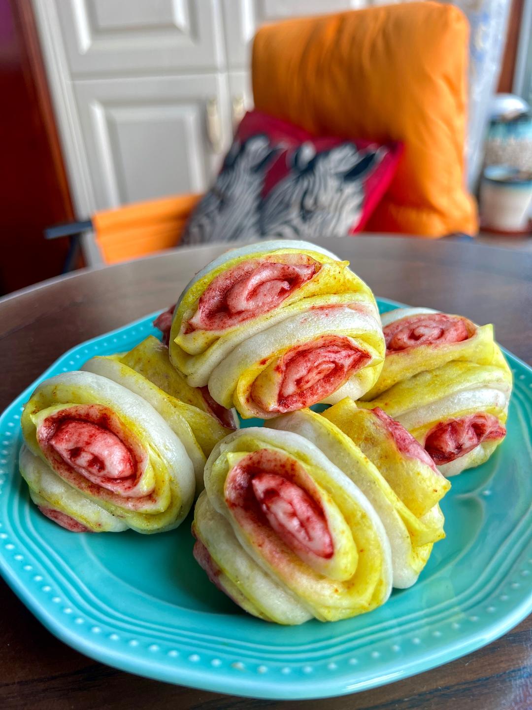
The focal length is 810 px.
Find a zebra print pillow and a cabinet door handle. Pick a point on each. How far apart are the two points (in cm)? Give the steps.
Zebra print pillow: pixel (291, 185), depth ≈ 150.5 cm
Cabinet door handle: pixel (214, 125), depth ≈ 218.8 cm
Gap in the image plane ≈ 35.8 cm
Depth gap = 218.8 − 150.5 = 68.3 cm
Straight-line distance = √(gap in the image plane² + depth gap²) = √(35.8² + 68.3²) = 77.1 cm
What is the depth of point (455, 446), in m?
0.85
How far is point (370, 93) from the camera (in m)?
1.55
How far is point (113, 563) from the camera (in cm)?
80.8
